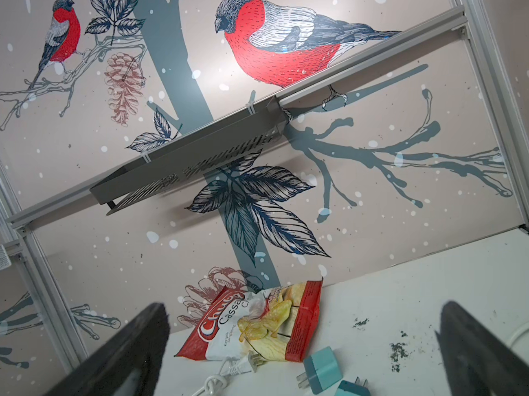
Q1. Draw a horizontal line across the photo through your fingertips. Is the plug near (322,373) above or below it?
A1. below

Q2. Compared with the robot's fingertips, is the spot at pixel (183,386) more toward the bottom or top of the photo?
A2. bottom

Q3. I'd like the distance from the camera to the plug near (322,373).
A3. around 0.38 m

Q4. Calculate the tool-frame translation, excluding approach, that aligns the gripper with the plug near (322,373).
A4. right by 0.03 m, then down by 0.33 m

